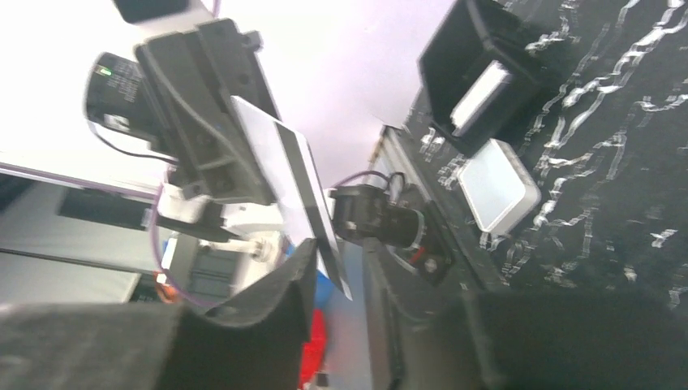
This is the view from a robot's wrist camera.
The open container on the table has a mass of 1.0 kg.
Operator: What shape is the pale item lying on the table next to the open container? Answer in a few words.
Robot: Rectangular with rounded corners
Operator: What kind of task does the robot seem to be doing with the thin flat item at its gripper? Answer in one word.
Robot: Grasping
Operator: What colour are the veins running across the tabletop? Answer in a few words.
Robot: White
Operator: I need the actual distance from the black open box at (487, 81) to point (472, 266), not the on-screen one. Use cm. Roughly is fine.
Robot: Around 22 centimeters.
Operator: Give me the range from the camera to point (225, 179). Use cm. Roughly is fine.
Robot: Around 22 centimeters.
Operator: Camera distance of the black open box at (487, 81) (cm)? Roughly is fine.
Robot: Around 39 centimeters.
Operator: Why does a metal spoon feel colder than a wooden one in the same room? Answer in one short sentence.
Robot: Metal conducts heat away from your hand faster than wood does.
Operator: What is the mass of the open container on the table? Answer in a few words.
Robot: 1.0 kg
